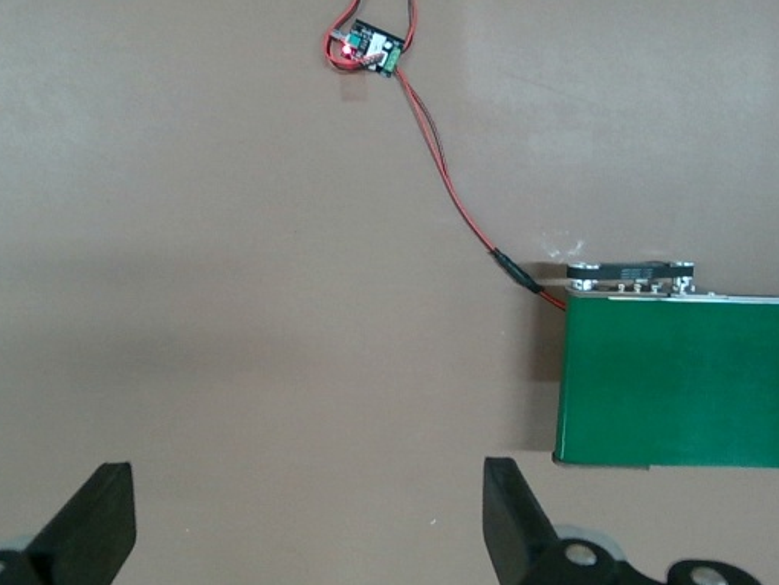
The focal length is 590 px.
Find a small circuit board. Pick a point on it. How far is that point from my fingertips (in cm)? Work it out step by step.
Where the fingertips would meet: at (312, 473), depth ≈ 16.4 cm
Small circuit board: at (370, 43), depth ≈ 52.5 cm
Forward = object depth - fingertip depth = 52.5 - 16.4 = 36.1 cm
Right of the fingertips ≈ 2.8 cm
Down from the fingertips ≈ -24.5 cm
Distance = √(forward² + right² + down²) = √(36.1² + 2.8² + (-24.5)²) = 43.7 cm
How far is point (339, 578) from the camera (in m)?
0.61
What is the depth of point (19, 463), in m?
0.59
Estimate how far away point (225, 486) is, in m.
0.59
